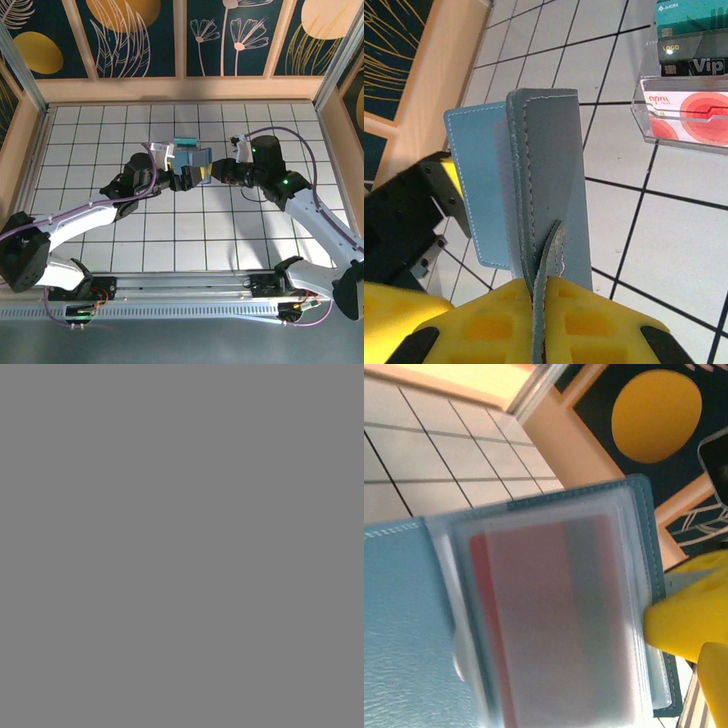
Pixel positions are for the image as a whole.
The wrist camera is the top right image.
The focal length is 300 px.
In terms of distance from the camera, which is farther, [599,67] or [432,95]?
[432,95]

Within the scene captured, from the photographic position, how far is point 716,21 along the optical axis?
0.255 meters

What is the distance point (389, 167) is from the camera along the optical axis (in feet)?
2.276

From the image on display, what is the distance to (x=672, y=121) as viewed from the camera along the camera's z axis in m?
0.290

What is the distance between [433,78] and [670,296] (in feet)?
2.288

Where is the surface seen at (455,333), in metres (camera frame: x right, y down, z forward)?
(-0.019, 0.031, 0.060)

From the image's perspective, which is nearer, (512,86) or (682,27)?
(682,27)

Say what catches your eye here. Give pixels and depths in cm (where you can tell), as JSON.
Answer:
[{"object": "dark card", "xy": [713, 61], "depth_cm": 25.9}, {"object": "teal card", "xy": [705, 11], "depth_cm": 25.7}, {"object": "clear stand", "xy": [645, 114]}]

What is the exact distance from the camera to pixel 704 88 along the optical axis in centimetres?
25.0

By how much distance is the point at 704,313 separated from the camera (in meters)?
0.258

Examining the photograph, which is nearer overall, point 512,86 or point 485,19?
point 512,86

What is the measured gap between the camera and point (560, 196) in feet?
0.384

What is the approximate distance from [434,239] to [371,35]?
2.065ft

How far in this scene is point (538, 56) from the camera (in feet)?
1.721

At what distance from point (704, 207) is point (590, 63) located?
256mm

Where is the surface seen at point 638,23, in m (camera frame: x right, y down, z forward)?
(0.117, -0.201, 0.386)

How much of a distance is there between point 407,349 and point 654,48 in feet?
1.035

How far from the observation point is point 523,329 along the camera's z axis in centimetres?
6.2
